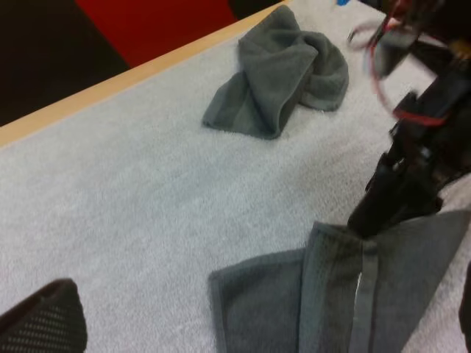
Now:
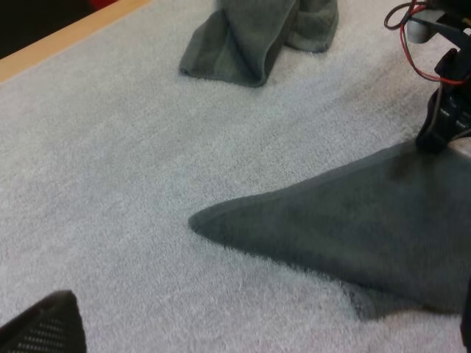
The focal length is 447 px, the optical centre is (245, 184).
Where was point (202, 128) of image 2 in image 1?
[219, 174]
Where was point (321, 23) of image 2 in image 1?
[333, 85]
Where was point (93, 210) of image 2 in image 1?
[116, 245]
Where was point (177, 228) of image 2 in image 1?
[192, 264]
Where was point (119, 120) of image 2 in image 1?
[145, 165]
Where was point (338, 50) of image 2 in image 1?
[347, 109]
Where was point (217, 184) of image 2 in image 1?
[231, 225]
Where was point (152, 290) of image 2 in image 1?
[166, 320]
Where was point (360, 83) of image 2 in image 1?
[366, 140]
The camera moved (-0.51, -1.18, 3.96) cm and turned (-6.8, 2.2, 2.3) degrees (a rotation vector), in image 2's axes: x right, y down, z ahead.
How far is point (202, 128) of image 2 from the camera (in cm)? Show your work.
Match in image 1: (219, 174)
Lens distortion: small
With the camera's turn undone = (219, 174) rotated by (6.8, -2.2, -2.3) degrees = (200, 122)
Disparity in y = 122 − 128 = -6 px, too small to triangulate
Estimated depth ≈ 49.2 cm
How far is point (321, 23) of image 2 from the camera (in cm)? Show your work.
Match in image 1: (333, 85)
Lens distortion: small
With the camera's turn undone = (333, 85) rotated by (6.8, -2.2, -2.3) degrees = (313, 25)
Disparity in x = 313 − 321 = -8 px, too small to triangulate
Estimated depth ≈ 56.7 cm
